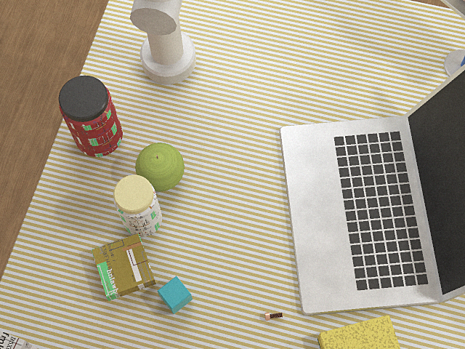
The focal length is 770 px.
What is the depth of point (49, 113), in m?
2.233
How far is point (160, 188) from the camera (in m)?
1.229
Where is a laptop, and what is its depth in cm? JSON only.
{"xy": [380, 206], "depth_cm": 124.3}
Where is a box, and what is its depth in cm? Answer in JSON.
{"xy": [123, 267], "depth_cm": 119.6}
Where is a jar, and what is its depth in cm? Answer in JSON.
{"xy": [90, 115], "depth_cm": 116.5}
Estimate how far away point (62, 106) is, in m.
1.171
